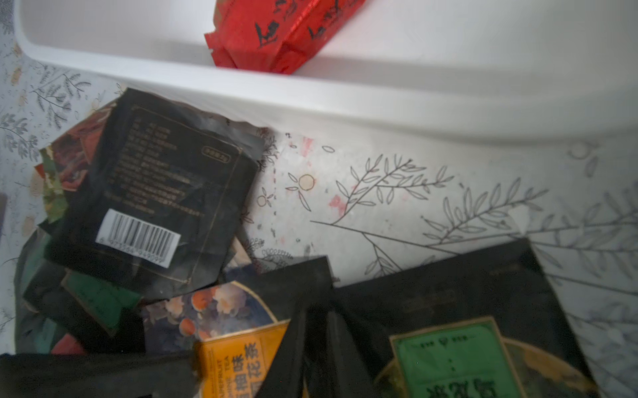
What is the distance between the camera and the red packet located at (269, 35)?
The depth is 0.109 m.
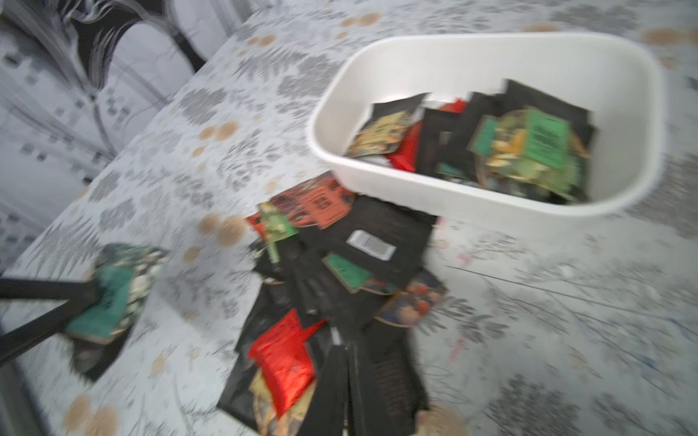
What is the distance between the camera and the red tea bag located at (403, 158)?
The depth is 0.234 m.
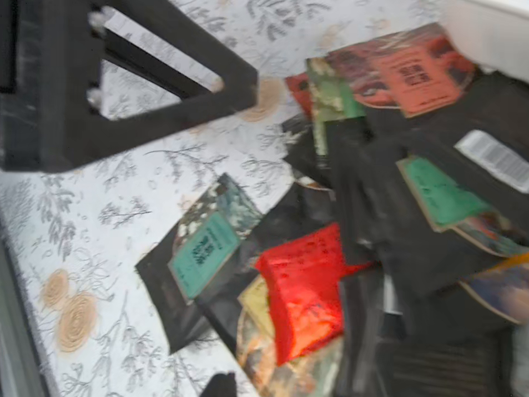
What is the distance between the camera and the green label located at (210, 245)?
The depth is 0.240 m.
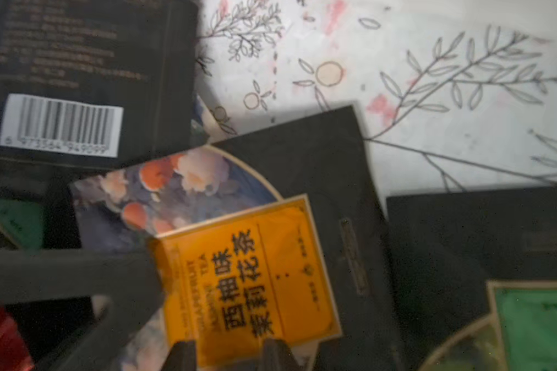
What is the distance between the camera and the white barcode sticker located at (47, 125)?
The depth is 0.120 m.
